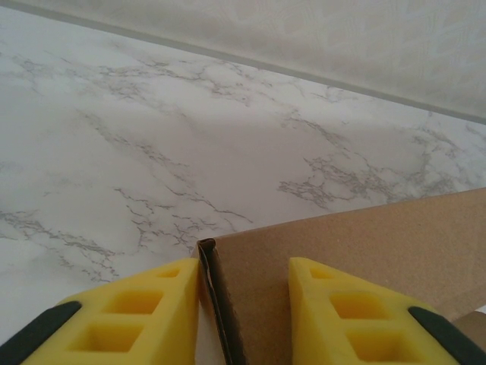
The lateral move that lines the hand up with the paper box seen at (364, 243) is 5.0 cm right.
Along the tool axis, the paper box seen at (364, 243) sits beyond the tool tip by 2.8 cm.
